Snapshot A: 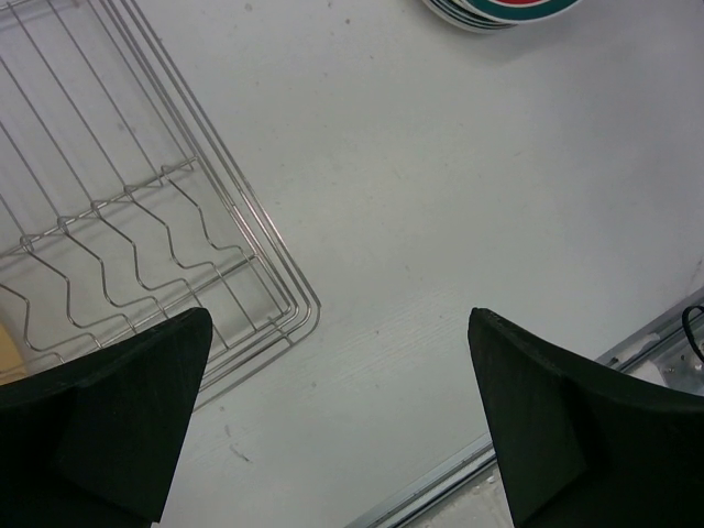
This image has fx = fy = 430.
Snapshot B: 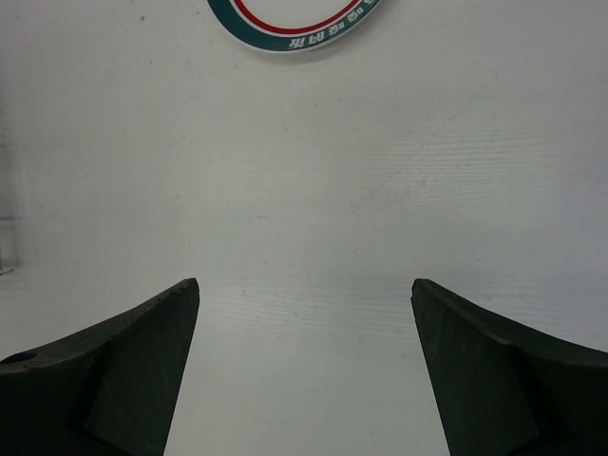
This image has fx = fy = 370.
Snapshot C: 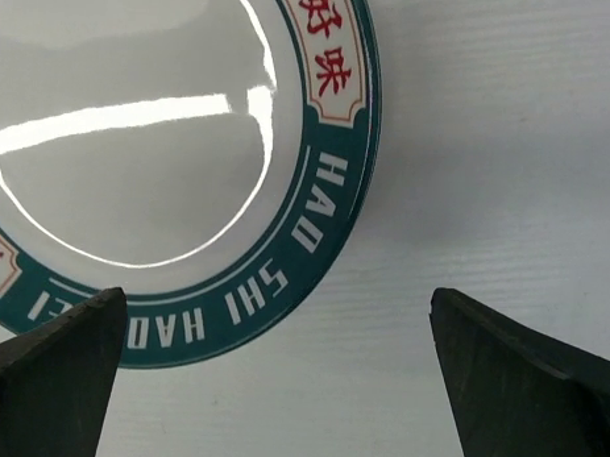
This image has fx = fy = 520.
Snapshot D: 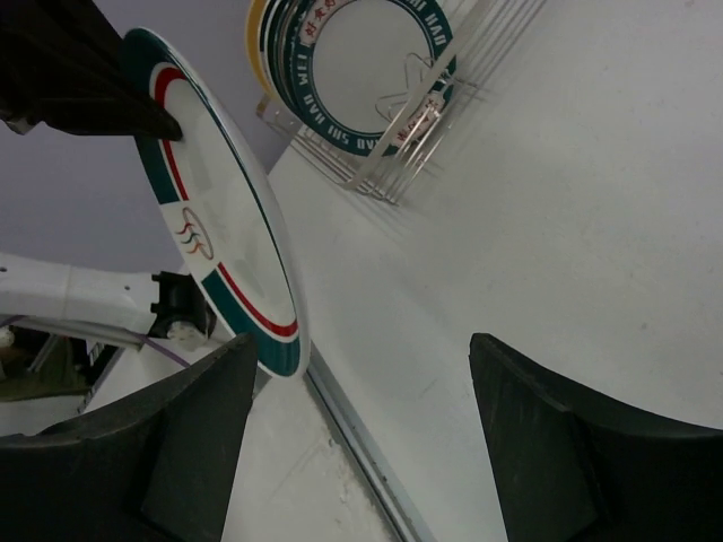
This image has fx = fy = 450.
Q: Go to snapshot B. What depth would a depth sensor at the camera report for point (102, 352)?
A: 0.080 m.
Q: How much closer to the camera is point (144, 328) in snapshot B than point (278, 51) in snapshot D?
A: 0.425 m.
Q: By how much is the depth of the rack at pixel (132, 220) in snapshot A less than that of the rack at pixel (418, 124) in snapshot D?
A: 0.155 m.
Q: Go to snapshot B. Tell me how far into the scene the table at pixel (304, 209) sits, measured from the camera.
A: 0.343 m.
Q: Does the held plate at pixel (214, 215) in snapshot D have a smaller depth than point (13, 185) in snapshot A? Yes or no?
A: Yes.
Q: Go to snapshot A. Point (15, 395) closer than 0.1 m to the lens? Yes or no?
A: Yes.
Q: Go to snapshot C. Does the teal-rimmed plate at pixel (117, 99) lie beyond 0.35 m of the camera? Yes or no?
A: No.
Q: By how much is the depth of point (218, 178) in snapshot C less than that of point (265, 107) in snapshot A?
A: 0.244 m.
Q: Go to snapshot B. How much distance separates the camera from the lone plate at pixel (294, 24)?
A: 0.328 m.
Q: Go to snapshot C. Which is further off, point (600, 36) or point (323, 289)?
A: Point (323, 289).
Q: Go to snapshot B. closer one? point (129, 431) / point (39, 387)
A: Point (39, 387).
